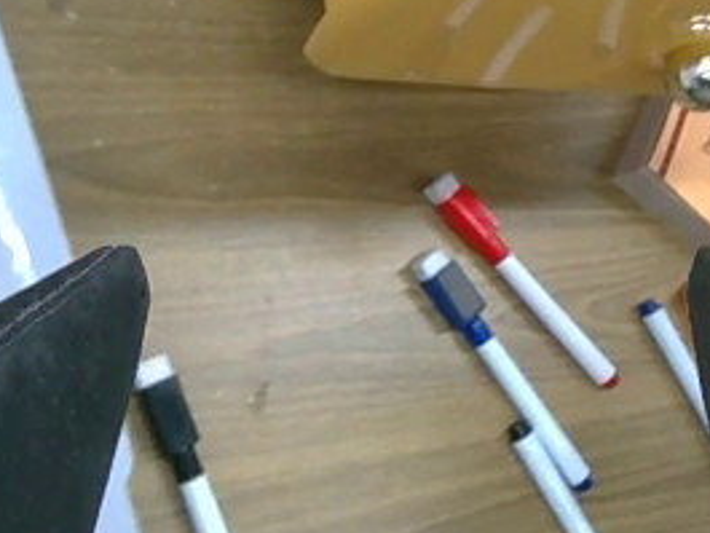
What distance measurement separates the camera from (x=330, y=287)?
1.292ft

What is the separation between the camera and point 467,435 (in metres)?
0.406

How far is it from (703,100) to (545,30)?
0.058 m

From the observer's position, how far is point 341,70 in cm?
29.8

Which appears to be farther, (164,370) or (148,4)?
(148,4)

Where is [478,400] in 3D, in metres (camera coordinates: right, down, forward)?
(0.048, 0.051, 0.410)

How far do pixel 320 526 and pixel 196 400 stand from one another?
6.1cm

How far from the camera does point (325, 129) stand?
0.406 metres

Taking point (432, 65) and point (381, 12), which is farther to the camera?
point (432, 65)

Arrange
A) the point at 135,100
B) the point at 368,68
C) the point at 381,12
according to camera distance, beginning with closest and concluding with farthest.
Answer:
the point at 381,12 < the point at 368,68 < the point at 135,100

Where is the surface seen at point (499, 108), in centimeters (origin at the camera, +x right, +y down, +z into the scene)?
(6.2, -6.8, 44.1)

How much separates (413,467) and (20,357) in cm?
29.2

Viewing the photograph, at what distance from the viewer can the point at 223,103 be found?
0.391 metres

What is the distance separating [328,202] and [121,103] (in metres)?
0.083

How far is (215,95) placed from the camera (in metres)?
0.389

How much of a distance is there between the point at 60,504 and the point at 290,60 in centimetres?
29.6

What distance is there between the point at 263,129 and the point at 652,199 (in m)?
0.176

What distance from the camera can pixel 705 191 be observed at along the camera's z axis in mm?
449

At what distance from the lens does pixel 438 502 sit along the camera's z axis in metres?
0.396

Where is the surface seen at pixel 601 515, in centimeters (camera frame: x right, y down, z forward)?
(9.9, 9.9, 42.3)

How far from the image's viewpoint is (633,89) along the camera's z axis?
336mm

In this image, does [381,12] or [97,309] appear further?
[381,12]

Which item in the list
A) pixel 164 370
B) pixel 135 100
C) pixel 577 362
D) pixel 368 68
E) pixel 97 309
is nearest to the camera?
pixel 97 309
